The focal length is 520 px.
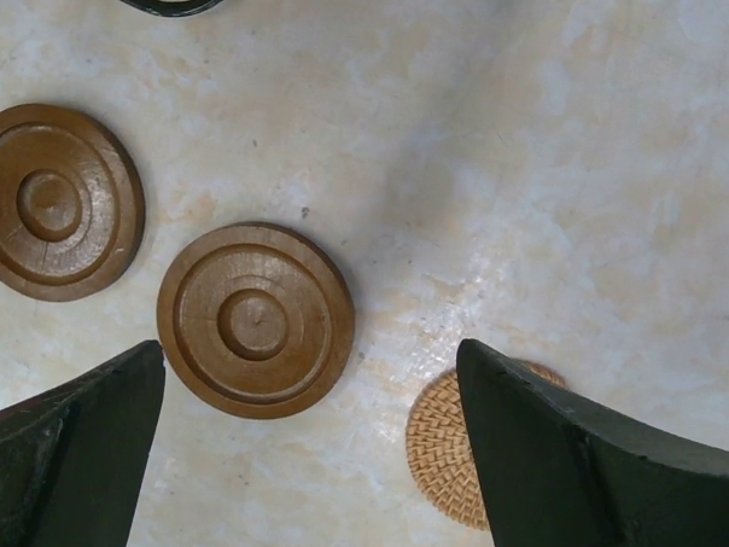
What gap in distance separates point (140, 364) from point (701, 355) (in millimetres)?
271

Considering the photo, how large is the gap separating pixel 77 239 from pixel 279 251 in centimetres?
11.7

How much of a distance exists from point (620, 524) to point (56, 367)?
32.6 centimetres

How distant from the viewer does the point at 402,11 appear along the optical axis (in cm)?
25.2

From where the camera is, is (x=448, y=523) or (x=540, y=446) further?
(x=448, y=523)

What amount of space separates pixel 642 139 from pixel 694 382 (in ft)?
0.413

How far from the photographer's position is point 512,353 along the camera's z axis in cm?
28.1

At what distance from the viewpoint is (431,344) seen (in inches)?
11.17

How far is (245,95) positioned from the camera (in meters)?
0.265

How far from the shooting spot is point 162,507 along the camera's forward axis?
0.319 m

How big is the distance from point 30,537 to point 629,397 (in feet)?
0.920

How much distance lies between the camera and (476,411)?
0.132 m

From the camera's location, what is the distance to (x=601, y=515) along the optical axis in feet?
0.251

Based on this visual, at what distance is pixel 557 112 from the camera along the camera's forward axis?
0.841 feet

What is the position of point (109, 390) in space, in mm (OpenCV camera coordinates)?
(-53, 24, 103)

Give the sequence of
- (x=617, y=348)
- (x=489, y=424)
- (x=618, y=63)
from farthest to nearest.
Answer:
(x=617, y=348) → (x=618, y=63) → (x=489, y=424)

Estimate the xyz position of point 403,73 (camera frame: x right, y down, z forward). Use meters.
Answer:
(0.019, -0.098, 0.258)

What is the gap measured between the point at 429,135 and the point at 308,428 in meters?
0.174

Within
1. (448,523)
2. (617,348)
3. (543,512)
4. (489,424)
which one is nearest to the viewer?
(543,512)

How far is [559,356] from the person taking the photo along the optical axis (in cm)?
28.0

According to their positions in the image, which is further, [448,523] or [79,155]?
[448,523]

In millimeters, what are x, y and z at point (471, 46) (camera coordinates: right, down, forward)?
(50, -108, 253)

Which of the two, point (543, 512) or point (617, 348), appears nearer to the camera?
point (543, 512)
